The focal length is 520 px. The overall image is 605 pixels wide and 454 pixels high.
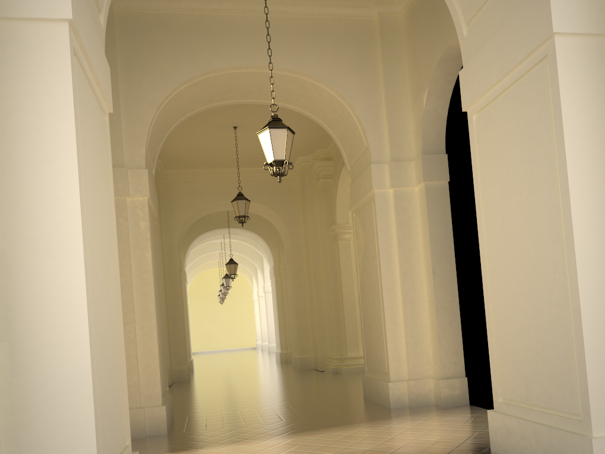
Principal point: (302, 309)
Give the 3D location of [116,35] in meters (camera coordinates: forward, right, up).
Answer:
(7.87, -2.83, 4.17)

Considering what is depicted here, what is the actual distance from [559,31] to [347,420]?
5.44 metres

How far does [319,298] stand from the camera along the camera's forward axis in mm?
15926

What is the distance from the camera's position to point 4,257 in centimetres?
329

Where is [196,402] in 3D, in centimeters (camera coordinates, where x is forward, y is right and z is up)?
(1103, -226, -197)

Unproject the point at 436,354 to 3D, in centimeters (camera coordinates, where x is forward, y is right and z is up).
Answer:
(827, 214, -72)

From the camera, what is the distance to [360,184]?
9.08 metres

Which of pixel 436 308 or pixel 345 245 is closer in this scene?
pixel 436 308

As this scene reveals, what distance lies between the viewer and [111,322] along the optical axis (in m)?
4.16

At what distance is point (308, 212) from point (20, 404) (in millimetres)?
13365

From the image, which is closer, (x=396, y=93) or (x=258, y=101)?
(x=396, y=93)

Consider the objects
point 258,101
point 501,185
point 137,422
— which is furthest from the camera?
point 258,101

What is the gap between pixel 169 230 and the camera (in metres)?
16.2

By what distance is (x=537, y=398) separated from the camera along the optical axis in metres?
4.62

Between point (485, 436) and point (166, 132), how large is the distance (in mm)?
7143

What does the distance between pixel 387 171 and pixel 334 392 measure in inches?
186

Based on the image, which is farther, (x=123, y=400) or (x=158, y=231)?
(x=158, y=231)

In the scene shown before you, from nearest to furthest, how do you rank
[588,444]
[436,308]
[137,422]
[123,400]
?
[588,444], [123,400], [137,422], [436,308]

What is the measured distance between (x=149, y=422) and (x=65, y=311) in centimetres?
469

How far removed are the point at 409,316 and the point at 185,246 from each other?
1411 centimetres

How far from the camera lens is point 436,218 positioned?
324 inches

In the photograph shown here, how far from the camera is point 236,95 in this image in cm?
920

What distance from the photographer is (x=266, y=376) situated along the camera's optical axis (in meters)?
15.6
